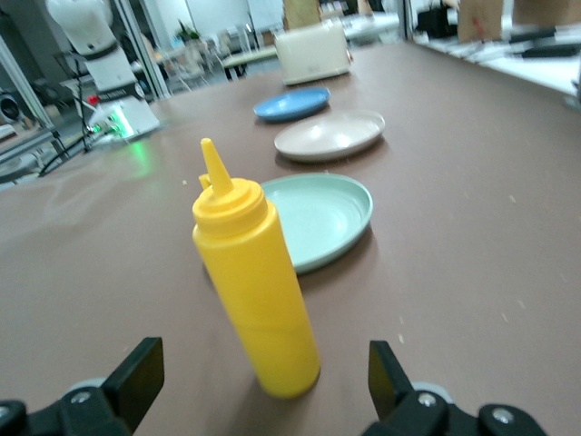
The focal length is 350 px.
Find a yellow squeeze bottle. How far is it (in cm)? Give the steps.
Position in the image: (239, 240)
Opposite edges: (214, 284), (287, 250)
Apparent size = √((287 - 214)² + (284 - 250)²) = 81 px
True size ≈ 4.4 cm
Depth = focal length × true size / apparent size = 350 × 4.4 / 81 = 19.0 cm
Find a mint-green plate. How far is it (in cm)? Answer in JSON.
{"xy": [325, 209], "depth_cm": 43.5}
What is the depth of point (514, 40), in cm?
105.8
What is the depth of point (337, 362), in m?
0.255
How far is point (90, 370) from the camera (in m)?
0.299
